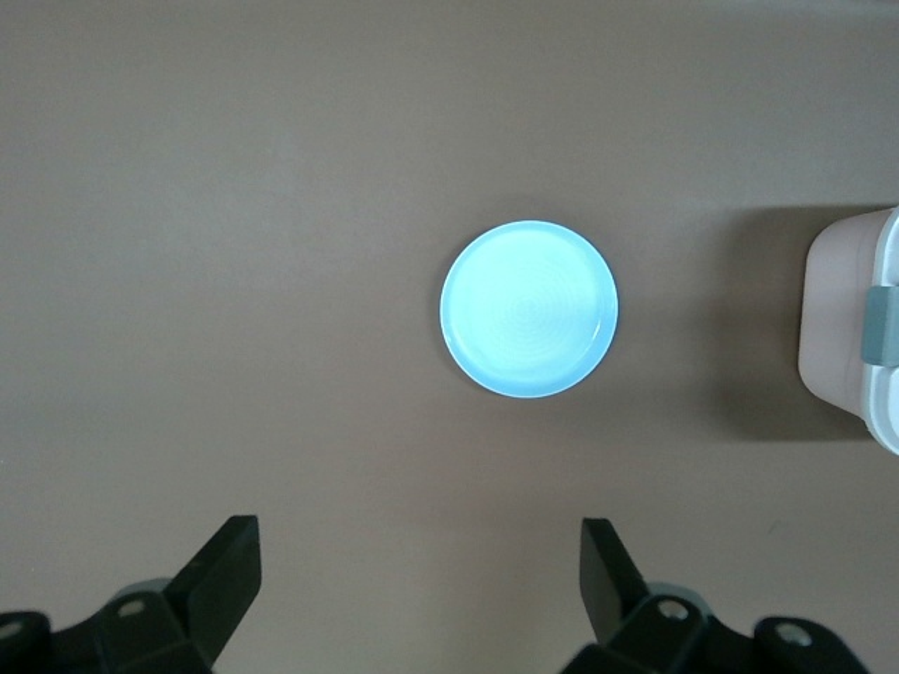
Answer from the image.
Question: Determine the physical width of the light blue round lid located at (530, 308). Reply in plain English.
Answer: It's about 7.3 inches across.

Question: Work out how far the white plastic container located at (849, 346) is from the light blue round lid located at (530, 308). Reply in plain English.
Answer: Somewhere around 11.6 inches.

